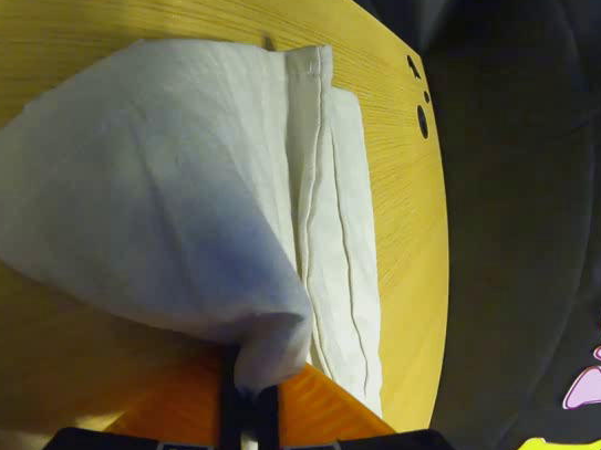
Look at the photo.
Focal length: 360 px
- pixel column 155, row 397-pixel column 344, row 326 closer to camera: pixel column 155, row 397
- farthest of pixel column 483, row 415 and pixel column 4, row 384: pixel column 483, row 415
- pixel column 75, row 344 compared to pixel column 368, row 438, nearer: pixel column 368, row 438
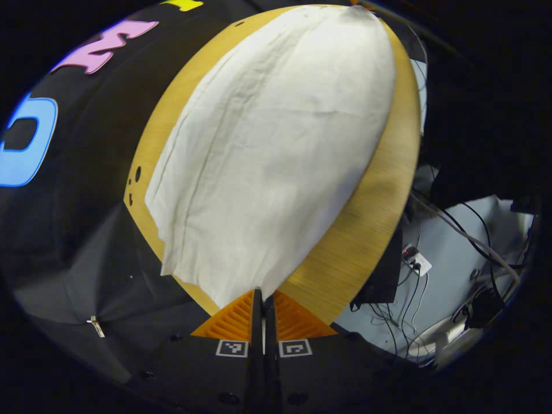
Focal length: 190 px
- pixel column 167, row 89-pixel column 156, row 154 closer to camera: pixel column 156, row 154
- farthest of pixel column 176, row 288 and pixel column 138, row 208: pixel column 176, row 288
- pixel column 161, row 116 compared to pixel column 160, row 285, nearer: pixel column 161, row 116
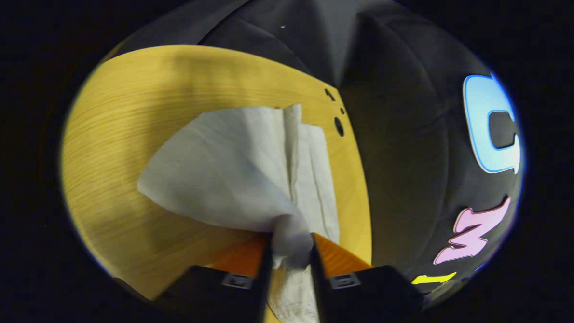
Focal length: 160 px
- pixel column 202, row 243-pixel column 404, row 123 closer to camera: pixel column 202, row 243
- farthest of pixel column 188, row 101 and pixel column 375, row 181: pixel column 375, row 181
- pixel column 191, row 108 compared to pixel column 239, row 79, nearer: pixel column 191, row 108
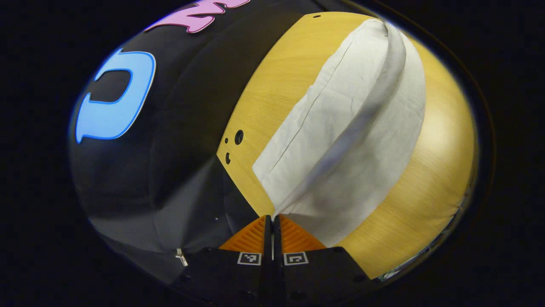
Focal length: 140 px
- pixel column 371, row 140-pixel column 232, row 170 closer to camera: pixel column 371, row 140
- farthest of pixel column 190, row 191 and pixel column 309, row 71: pixel column 190, row 191
- pixel column 290, row 94 compared to pixel column 242, row 156, nearer: pixel column 290, row 94
